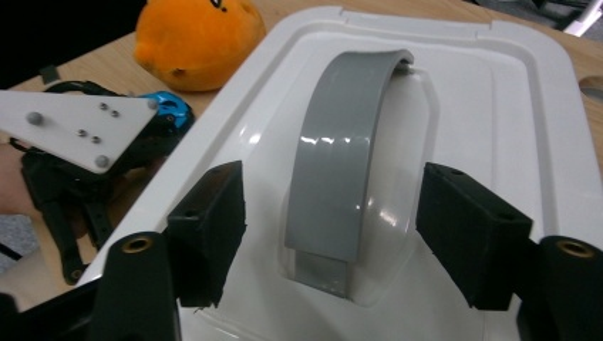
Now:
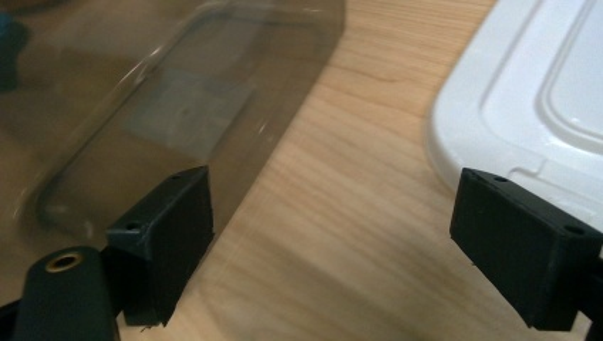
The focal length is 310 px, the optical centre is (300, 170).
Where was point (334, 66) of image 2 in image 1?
hidden
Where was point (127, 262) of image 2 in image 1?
on the gripper
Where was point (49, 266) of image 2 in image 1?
on the gripper
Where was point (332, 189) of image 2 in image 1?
out of view
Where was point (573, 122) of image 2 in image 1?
out of view
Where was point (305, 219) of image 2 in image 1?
out of view
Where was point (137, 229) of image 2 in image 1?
on the gripper
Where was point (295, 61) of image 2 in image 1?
hidden
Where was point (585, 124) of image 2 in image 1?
out of view
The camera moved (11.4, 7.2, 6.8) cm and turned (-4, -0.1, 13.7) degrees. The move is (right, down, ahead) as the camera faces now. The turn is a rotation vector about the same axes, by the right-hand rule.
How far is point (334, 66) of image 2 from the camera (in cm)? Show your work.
Same point in image 1: hidden, so can't triangulate
Depth by eye: about 17.1 cm
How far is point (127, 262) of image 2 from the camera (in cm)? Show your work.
Same point in image 1: it moves with the camera, so can't triangulate
Depth by eye: about 6.2 cm
